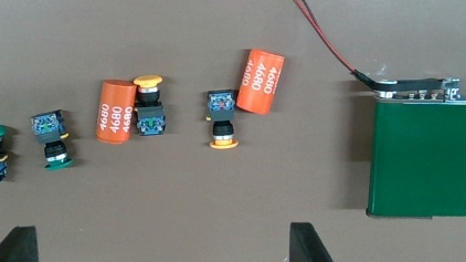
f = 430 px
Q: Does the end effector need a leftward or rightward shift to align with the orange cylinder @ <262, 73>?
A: Right
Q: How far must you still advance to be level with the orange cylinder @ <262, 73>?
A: 16 inches
